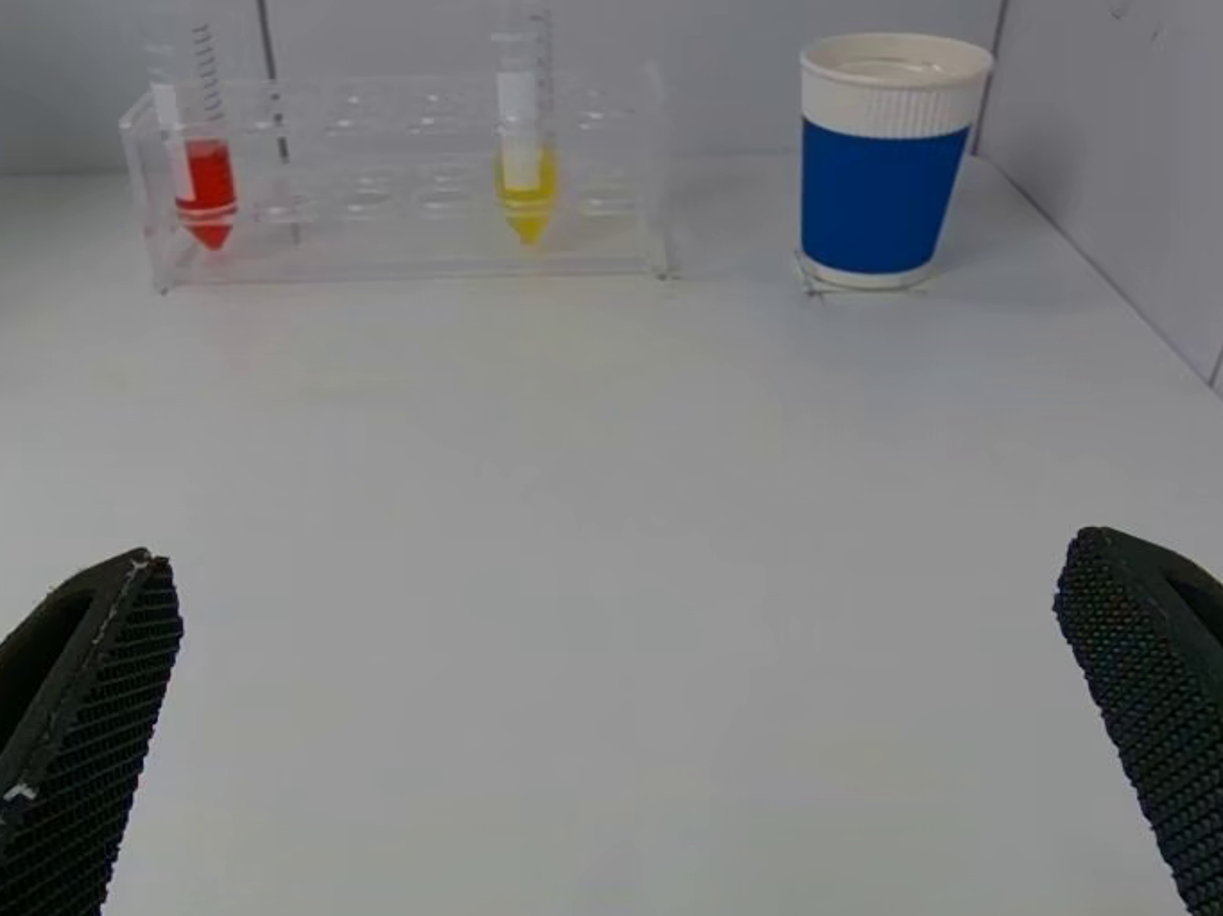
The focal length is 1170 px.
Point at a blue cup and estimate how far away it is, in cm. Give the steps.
Position in the image: (890, 86)
Edges: (803, 161), (960, 162)
Apparent size = sqrt((960 - 803)**2 + (162 - 161)**2) = 157 px
Physical size ~ 6.4 cm
Depth = focal length * physical size / apparent size = 1170 * 6.4 / 157 = 47.7 cm
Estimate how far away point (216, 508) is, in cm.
39.1
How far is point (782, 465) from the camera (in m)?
0.402
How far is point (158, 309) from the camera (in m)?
0.521
